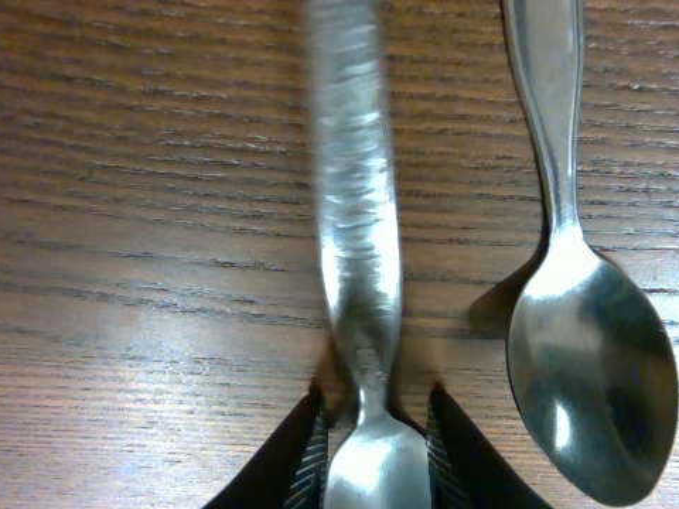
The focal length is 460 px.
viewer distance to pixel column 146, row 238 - 83 mm
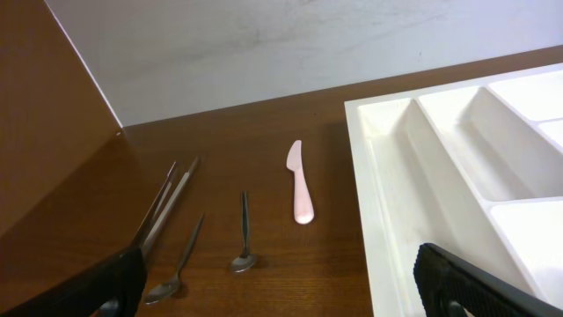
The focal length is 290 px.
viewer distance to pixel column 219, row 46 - 556 mm
